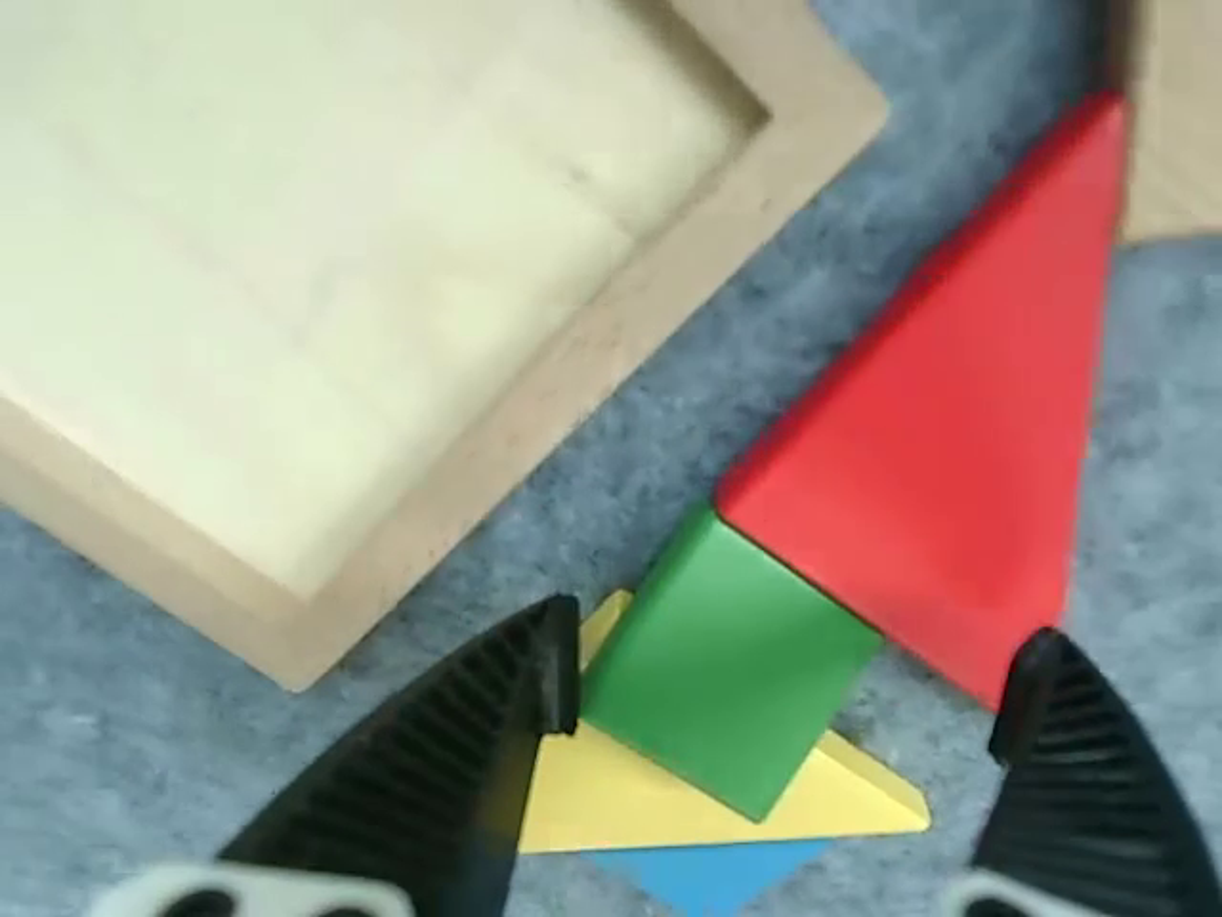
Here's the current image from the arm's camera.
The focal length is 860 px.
Input: Measured side to side, is the green square larger than 20 mm?
[a] No
[b] Yes
Output: b
Input: distance between the yellow triangle at (631, 803) and the green square at (736, 660)?
[a] 11 mm
[b] 21 mm
[c] 38 mm
Output: c
Input: Need depth of the yellow triangle at (631, 803) from the camera.
[a] 632 mm
[b] 143 mm
[c] 1329 mm
[d] 301 mm
Output: b
Input: What's the distance from my viewpoint to the red triangle at (955, 440)?
[a] 30 mm
[b] 111 mm
[c] 72 mm
[d] 46 mm
Output: b
Input: what is distance of the green square to the camera
[a] 123 mm
[b] 26 mm
[c] 57 mm
Output: a
